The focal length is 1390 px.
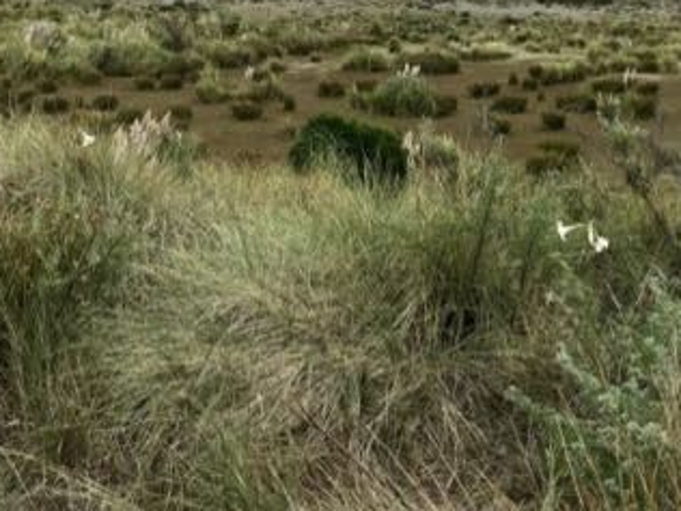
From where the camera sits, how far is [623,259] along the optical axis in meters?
5.87

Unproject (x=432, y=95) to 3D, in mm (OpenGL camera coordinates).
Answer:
(1409, 2452, -21293)

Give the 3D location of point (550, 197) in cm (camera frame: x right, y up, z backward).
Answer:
(95, 26, -624)

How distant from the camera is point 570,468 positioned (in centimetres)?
369

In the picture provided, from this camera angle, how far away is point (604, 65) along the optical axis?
26.6 metres

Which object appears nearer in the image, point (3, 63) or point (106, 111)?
point (106, 111)

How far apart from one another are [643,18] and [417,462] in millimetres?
50709

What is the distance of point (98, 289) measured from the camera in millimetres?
5764

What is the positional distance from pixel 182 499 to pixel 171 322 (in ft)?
4.56

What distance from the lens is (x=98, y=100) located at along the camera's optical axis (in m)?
21.5

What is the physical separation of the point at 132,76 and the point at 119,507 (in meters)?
21.7

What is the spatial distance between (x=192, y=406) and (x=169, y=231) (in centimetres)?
211

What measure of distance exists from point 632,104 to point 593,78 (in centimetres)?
475

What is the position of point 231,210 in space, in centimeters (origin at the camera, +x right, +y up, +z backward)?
(-54, 24, -721)

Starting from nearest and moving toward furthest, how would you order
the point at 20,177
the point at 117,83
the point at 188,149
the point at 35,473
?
the point at 35,473 → the point at 20,177 → the point at 188,149 → the point at 117,83

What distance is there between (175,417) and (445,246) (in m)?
1.33

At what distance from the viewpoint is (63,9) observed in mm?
50817

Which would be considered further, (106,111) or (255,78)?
(255,78)

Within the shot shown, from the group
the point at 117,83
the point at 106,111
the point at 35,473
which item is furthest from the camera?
the point at 117,83

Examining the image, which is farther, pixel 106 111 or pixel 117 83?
pixel 117 83

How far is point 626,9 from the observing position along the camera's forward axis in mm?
61820

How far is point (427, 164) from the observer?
7.96 m

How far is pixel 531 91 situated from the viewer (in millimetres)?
22878
